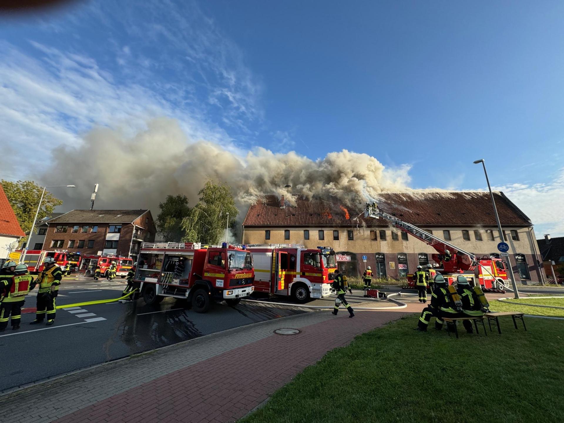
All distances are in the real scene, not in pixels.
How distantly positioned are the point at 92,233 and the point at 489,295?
4716cm

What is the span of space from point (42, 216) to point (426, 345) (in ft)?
132

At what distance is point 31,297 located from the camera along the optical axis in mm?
11672

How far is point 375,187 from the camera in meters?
34.6

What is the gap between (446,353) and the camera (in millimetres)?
4254

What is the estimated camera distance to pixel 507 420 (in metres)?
2.33

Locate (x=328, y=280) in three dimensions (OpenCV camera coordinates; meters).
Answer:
(2.18, 3.25, 11.59)

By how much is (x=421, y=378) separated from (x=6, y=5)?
6.23 m

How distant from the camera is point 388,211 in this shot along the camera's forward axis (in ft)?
98.8

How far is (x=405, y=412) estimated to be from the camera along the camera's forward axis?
256 centimetres

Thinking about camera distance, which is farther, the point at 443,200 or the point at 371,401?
the point at 443,200

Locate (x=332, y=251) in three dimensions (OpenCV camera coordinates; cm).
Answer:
(252, 199, 1212)

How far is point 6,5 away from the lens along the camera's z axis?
90.0 inches

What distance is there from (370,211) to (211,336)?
18.2 m

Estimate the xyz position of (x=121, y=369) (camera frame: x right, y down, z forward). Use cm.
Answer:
(-284, 280, 436)

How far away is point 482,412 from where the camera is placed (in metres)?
2.50

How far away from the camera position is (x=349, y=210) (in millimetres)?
30266

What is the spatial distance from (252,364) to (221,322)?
3996 mm

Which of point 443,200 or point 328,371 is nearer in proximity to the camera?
point 328,371

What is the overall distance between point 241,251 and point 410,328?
21.2 feet

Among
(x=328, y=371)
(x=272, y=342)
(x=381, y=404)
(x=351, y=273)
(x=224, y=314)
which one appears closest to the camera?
(x=381, y=404)

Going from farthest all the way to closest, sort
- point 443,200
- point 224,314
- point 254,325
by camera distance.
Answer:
1. point 443,200
2. point 224,314
3. point 254,325
